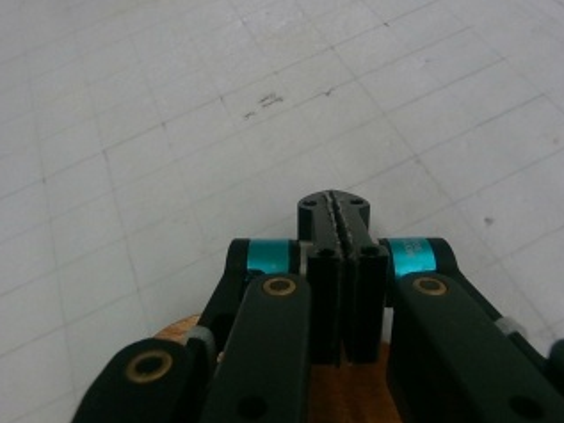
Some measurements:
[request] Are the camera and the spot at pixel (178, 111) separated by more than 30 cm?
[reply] No.
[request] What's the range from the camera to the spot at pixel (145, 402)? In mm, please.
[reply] 47 mm, roughly.
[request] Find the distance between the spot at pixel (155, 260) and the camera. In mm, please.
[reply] It's 121 mm away.
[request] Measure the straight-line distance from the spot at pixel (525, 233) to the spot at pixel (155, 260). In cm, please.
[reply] Roughly 10.8 cm in a straight line.
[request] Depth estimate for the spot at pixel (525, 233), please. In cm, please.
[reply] 10.4 cm, roughly.
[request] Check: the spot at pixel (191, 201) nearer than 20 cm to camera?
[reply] Yes.
